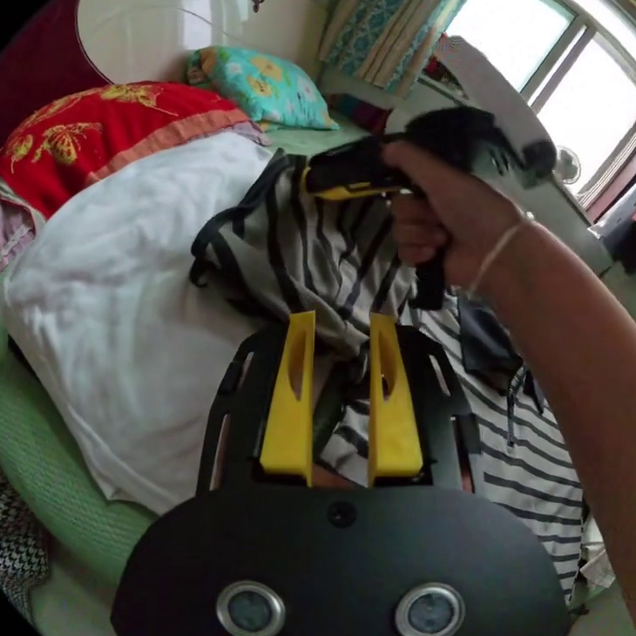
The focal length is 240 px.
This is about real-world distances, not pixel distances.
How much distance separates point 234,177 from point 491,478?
58.4 cm

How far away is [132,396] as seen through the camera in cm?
17.4

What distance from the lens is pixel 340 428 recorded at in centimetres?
22.9

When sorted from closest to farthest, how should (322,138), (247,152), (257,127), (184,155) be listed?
(184,155) → (247,152) → (257,127) → (322,138)

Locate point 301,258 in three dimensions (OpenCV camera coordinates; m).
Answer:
(-0.021, -0.072, 0.291)

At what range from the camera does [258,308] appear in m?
0.228

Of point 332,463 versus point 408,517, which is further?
point 332,463

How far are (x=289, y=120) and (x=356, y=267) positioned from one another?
86.7 cm

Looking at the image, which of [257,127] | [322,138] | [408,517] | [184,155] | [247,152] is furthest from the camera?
[322,138]

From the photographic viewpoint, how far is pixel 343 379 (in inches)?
10.86

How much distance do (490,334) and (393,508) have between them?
1.552 feet

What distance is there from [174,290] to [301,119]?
1039mm

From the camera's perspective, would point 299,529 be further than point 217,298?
No

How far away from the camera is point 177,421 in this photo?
0.596ft

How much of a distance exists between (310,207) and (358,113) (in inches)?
65.07

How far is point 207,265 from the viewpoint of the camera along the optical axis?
0.690 ft

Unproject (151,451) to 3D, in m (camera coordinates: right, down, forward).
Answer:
(-0.149, 0.112, 0.167)

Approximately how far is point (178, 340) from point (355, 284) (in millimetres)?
225

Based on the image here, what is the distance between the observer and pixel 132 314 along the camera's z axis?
0.194m

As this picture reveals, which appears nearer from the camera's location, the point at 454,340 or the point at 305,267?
the point at 305,267

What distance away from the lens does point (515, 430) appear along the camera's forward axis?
0.333m

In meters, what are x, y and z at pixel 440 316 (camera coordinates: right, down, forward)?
(0.220, -0.004, 0.406)

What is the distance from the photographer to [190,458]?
17.7cm
